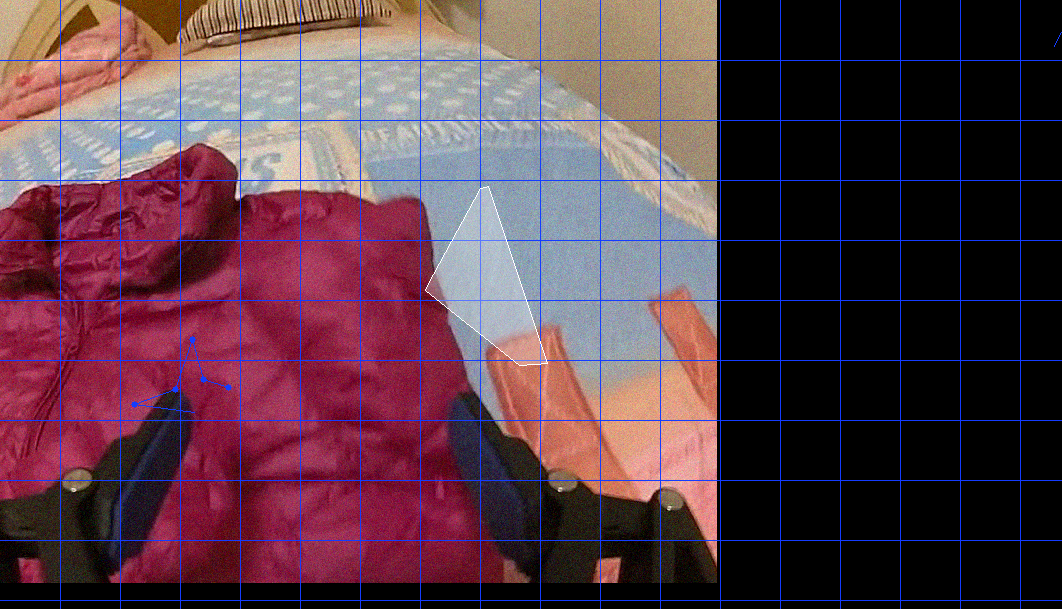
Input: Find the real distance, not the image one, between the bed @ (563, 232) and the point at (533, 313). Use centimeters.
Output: ~9.0 cm.
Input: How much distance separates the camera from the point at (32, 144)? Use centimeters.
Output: ~60.7 cm.
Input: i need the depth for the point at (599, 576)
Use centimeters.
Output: ~11.4 cm.
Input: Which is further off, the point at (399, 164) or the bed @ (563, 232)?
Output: The point at (399, 164).
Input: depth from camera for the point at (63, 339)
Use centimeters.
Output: ~20.1 cm.
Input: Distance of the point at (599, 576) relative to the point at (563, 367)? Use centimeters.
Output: ~10.7 cm.
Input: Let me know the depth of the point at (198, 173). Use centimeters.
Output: ~22.9 cm.
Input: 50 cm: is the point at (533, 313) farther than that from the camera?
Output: No.
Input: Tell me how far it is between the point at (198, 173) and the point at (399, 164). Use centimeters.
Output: ~18.8 cm.
